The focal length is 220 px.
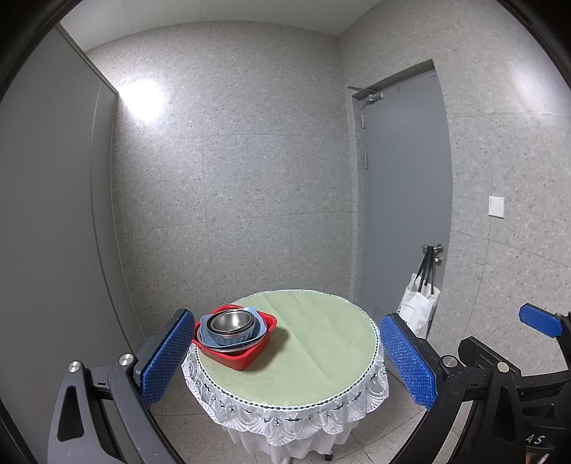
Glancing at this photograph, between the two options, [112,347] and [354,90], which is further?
[354,90]

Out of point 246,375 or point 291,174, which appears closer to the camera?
point 246,375

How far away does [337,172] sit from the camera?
1886 mm

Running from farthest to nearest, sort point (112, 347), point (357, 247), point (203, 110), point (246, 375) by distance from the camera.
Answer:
1. point (357, 247)
2. point (203, 110)
3. point (112, 347)
4. point (246, 375)

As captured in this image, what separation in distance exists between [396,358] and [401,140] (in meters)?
1.74

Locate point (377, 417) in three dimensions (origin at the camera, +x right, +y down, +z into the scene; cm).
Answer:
(66.6, 126.5, 114.8)

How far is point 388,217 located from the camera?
1.68m

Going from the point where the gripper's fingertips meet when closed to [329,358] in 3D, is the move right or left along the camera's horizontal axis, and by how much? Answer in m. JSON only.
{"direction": "right", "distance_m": 0.140}

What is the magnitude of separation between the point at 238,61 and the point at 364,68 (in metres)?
1.10

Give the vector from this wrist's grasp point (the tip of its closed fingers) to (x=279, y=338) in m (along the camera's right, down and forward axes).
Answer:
(-0.019, 0.301, 0.609)

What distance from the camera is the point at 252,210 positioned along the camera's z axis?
172.5 cm

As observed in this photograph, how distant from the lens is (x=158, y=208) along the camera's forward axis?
1496 mm

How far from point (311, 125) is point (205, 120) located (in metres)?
0.89

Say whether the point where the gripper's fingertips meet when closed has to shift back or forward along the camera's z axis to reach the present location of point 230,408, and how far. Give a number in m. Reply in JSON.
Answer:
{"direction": "forward", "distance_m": 0.357}

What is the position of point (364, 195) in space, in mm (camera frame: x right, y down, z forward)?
(733, -438, 1936)

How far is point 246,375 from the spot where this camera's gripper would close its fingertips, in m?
0.58

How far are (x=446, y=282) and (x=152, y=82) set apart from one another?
2639mm

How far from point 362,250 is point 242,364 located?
1741mm

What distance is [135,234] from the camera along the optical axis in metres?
1.47

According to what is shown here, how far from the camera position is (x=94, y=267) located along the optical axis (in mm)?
1023

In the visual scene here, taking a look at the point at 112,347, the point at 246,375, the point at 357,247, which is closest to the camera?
the point at 246,375

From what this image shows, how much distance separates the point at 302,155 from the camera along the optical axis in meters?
1.76

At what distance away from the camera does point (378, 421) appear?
110.5 centimetres

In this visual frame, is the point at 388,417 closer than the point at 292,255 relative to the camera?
Yes

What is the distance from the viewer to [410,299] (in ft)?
4.10

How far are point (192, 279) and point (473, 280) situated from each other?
1963 millimetres

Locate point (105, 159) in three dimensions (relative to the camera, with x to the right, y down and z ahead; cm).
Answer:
(-137.8, -64.3, 119.0)
